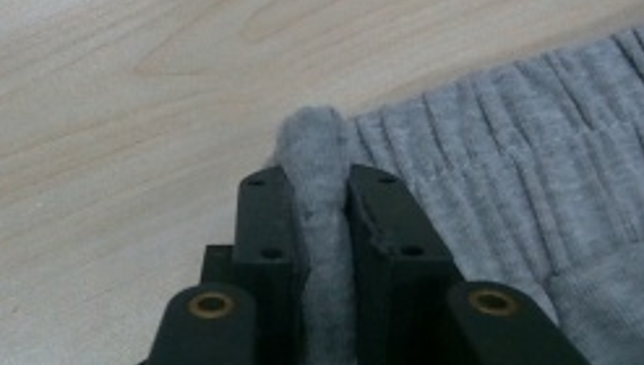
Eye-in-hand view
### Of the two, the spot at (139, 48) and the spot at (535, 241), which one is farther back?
the spot at (139, 48)

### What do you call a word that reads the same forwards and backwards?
It is called a palindrome.

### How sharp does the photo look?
The photo looks soft and slightly blurry, with little fine detail.

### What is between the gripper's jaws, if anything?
A fold of grey fabric

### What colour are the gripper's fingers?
Black

